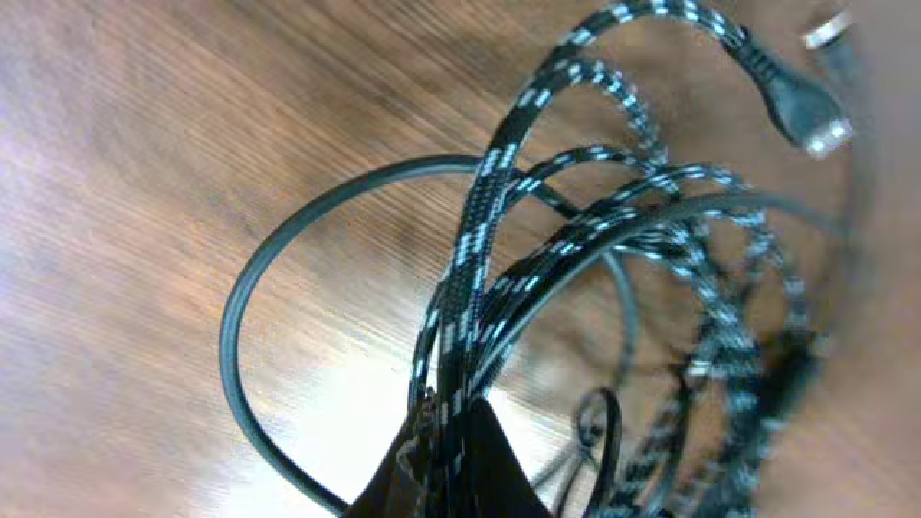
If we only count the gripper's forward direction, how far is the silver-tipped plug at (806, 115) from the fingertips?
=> 109 mm
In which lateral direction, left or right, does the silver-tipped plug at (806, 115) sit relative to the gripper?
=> Right
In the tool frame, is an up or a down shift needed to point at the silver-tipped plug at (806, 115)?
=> Up
